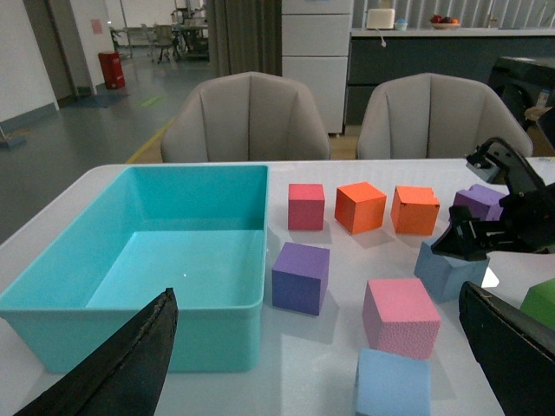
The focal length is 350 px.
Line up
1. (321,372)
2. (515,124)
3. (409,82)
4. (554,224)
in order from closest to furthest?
1. (554,224)
2. (321,372)
3. (515,124)
4. (409,82)

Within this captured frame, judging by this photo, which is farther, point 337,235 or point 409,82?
point 409,82

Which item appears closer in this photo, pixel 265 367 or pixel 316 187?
pixel 265 367

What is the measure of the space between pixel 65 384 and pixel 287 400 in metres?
0.309

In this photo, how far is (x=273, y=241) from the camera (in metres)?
0.563

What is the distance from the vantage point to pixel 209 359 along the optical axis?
33.8 centimetres

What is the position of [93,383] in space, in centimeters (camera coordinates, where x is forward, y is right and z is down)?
(6.5, -3.5, 3.2)

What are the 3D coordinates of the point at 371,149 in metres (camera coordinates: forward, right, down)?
(0.967, 0.264, -0.178)

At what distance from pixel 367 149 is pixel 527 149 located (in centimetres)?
42.0

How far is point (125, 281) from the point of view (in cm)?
47.8

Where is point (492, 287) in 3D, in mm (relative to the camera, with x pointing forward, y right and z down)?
(461, 290, 100)

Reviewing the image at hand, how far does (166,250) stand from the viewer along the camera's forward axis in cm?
53.9

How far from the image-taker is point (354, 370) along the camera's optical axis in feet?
1.176

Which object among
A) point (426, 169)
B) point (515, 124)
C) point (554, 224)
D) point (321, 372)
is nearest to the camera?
point (554, 224)

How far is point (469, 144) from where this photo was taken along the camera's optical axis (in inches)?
39.90

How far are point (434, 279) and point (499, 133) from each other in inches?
28.98

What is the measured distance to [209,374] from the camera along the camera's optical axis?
355 millimetres

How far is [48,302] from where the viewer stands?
0.366 m

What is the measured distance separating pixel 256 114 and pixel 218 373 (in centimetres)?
82.7

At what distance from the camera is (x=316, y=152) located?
37.50 inches

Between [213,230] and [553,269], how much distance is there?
0.513 meters

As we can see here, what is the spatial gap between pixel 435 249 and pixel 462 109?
0.784 metres
